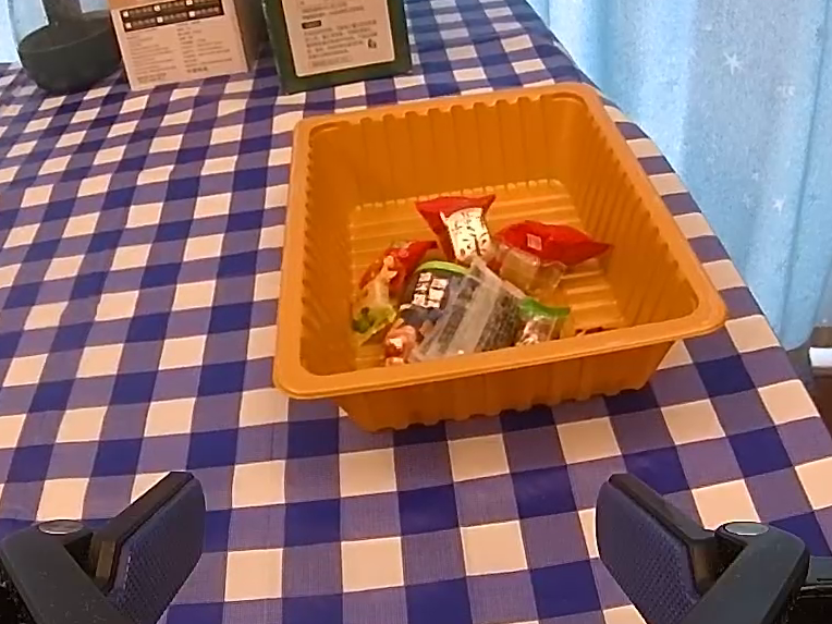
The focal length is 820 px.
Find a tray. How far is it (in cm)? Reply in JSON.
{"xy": [665, 237], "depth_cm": 42.2}
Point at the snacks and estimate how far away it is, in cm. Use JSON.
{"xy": [469, 281], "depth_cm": 45.9}
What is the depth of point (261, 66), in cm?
82.3
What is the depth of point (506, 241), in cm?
51.0
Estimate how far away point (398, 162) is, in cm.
58.3
